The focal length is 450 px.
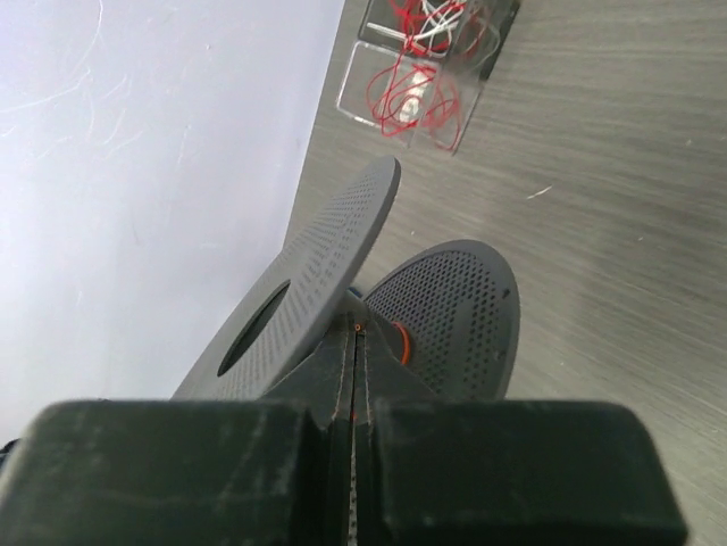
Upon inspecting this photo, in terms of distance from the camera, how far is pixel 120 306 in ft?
2.411

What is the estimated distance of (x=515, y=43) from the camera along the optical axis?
0.416 m

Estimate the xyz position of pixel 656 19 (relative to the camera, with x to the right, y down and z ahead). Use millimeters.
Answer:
(213, -185, 322)

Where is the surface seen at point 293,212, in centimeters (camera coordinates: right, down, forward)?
(-11.8, -10.0, 73.6)

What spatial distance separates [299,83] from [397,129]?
28.3 cm

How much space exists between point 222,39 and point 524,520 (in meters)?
0.746

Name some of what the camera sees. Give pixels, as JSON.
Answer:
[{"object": "thin orange strand", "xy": [358, 329]}]

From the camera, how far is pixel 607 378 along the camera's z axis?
337 millimetres

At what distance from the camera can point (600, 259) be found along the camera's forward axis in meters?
0.345

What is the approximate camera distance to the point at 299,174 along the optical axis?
2.636ft

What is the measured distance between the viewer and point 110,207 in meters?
0.663

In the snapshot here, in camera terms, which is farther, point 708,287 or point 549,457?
point 708,287

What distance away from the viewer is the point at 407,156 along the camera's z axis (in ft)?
1.728

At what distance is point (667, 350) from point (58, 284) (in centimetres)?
76.7

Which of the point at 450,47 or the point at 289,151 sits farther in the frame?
the point at 289,151

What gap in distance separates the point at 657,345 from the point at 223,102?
64.7cm

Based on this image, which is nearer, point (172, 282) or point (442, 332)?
point (442, 332)

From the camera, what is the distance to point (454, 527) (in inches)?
1.15
